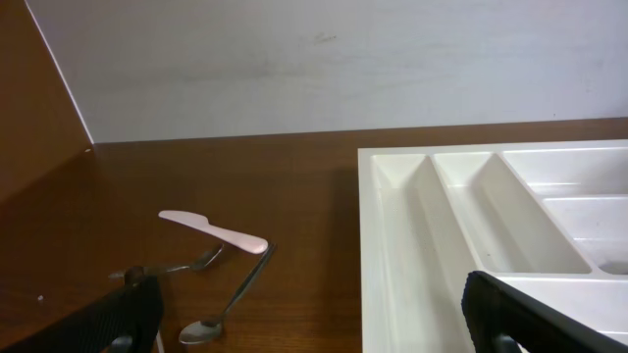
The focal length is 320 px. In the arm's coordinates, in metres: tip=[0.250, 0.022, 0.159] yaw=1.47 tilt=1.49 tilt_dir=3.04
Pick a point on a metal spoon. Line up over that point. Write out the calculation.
Metal spoon: at (201, 331)
Where the gripper would land: below the image
Offset right in the image: about -0.108 m
Offset up in the image: about 0.099 m
Image right, in the arm's axes = (cos(yaw), sin(yaw)) = (cos(1.47), sin(1.47)) = (0.101, 0.995)
Image up, in the arm's axes = (-sin(yaw), cos(yaw)) = (-0.995, 0.101)
Move = offset right * image right + offset up * image up = -0.108 * (0.101, 0.995) + 0.099 * (-0.995, 0.101) = (-0.109, -0.097) m
Target = tip + move = (0.250, 0.022) + (-0.109, -0.097) = (0.141, -0.075) m
Distance to move = sqrt((-0.109)^2 + (-0.097)^2) = 0.146 m
Lined up before the move (within 0.02 m)? 0.146 >= 0.02, so no
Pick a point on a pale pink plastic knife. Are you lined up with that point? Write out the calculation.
Pale pink plastic knife: at (249, 243)
Where the gripper would land: below the image
Offset right in the image: about -0.086 m
Offset up in the image: about 0.207 m
Image right, in the arm's axes = (cos(yaw), sin(yaw)) = (cos(1.47), sin(1.47)) = (0.101, 0.995)
Image up, in the arm's axes = (-sin(yaw), cos(yaw)) = (-0.995, 0.101)
Move = offset right * image right + offset up * image up = -0.086 * (0.101, 0.995) + 0.207 * (-0.995, 0.101) = (-0.215, -0.065) m
Target = tip + move = (0.250, 0.022) + (-0.215, -0.065) = (0.035, -0.043) m
Distance to move = sqrt((-0.215)^2 + (-0.065)^2) = 0.225 m
Lined up (within 0.02 m)? 0.225 >= 0.02, so no
